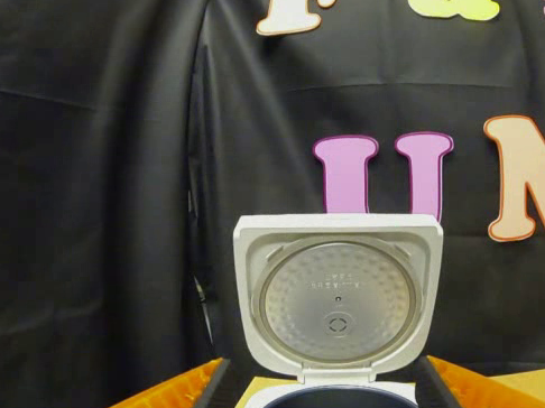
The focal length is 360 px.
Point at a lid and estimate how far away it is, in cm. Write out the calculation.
Pixel: (335, 271)
Edges: (239, 298), (434, 298)
Apparent span = 434 - 239 = 195 px
Physical span ≈ 22.5 cm
Distance from the camera = focal length · physical span / apparent span = 360 · 22.5 / 195 = 41.5 cm
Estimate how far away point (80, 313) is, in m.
0.469
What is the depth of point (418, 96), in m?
0.723
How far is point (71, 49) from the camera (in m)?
0.430
